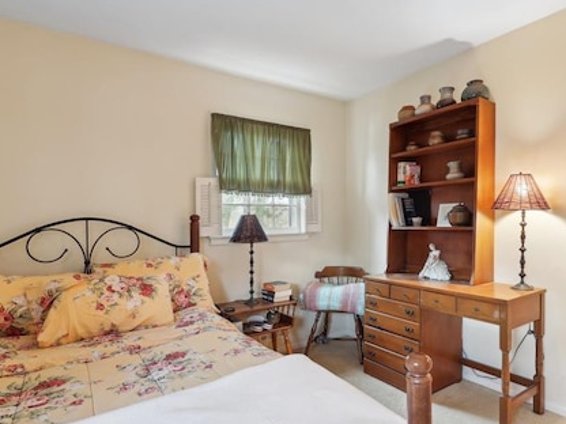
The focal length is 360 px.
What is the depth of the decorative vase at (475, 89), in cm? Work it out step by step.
Opposite edges: (460, 94), (491, 94)
Actual size ≈ 21.8 cm
Size in the image = 491 − 460 = 31 px
Distance = focal length × actual size ÷ size in the image = 360 × 21.8 ÷ 31 = 253.2 cm
